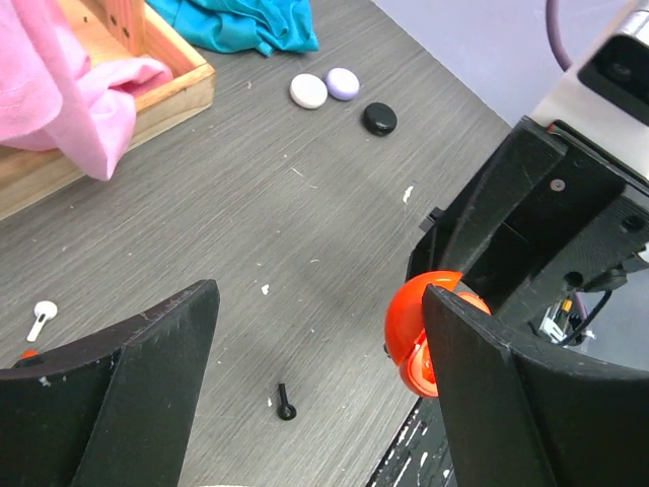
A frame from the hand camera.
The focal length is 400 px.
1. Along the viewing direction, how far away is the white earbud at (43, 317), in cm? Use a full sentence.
The photo places the white earbud at (43, 317) at a depth of 32 centimeters.
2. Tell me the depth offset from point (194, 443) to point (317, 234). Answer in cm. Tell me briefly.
The extra depth of point (317, 234) over point (194, 443) is 12 centimeters.
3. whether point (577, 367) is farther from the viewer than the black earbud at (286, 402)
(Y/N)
N.
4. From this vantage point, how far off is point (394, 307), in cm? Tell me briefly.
The distance from the camera to point (394, 307) is 16 centimeters.
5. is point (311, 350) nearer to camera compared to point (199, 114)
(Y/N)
Y.
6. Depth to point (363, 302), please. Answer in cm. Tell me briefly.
The depth at point (363, 302) is 43 centimeters.
